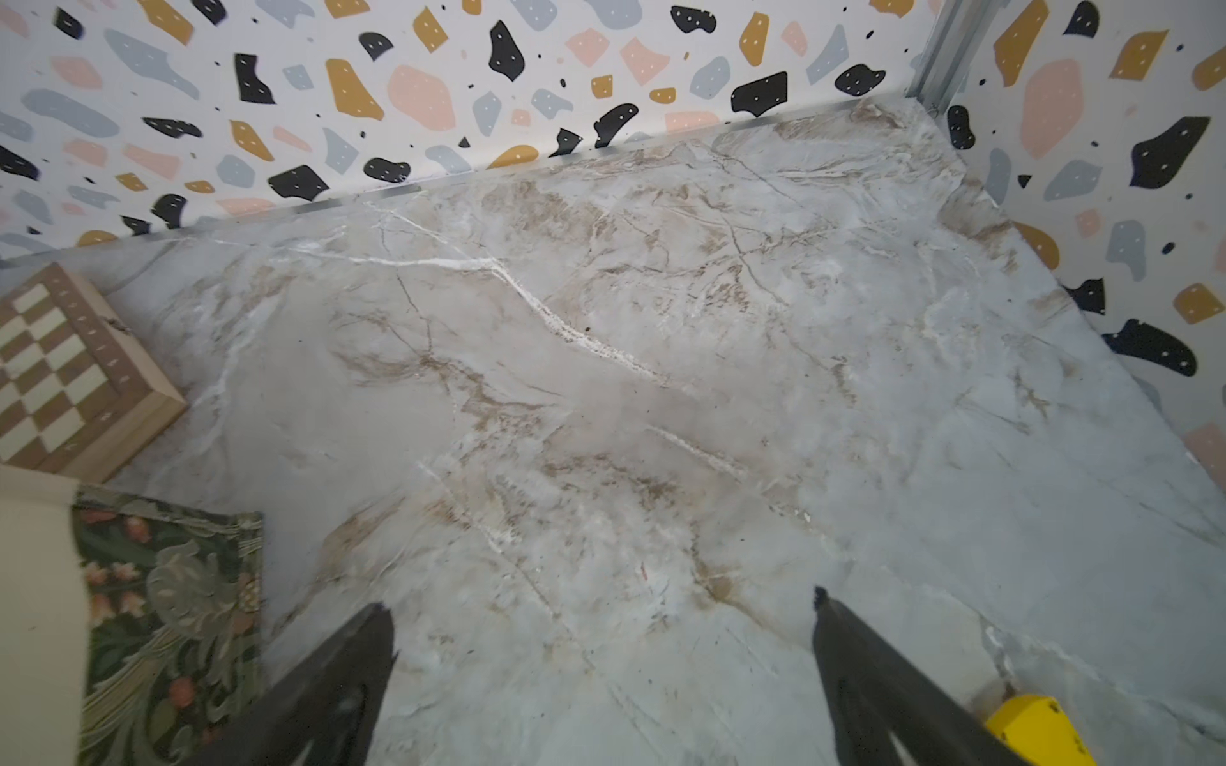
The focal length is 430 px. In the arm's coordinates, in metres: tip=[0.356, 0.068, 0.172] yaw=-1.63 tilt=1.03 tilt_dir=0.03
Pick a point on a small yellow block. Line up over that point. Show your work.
Small yellow block: pixel (1035, 729)
Where the gripper would land: (649, 650)
Gap right in the picture ≈ 0.158 m
Gap up in the picture ≈ -0.026 m
Picture right, in the arm's axes = (cos(yaw), sin(yaw)) = (cos(-1.63), sin(-1.63)) = (-0.059, -0.998)
Picture up, in the arm's axes = (-sin(yaw), cos(yaw)) = (0.998, -0.059)
Move = gap right · picture right + gap up · picture up = 0.158 · (-0.059, -0.998) + (-0.026) · (0.998, -0.059) = (-0.035, -0.156) m
Goal = tip + move = (0.356, 0.068) + (-0.035, -0.156) = (0.321, -0.088) m
Length of the move = √((-0.035)² + (-0.156)²) = 0.160 m
Already lined up (within 0.02 m)? 0.160 ≥ 0.02, so no
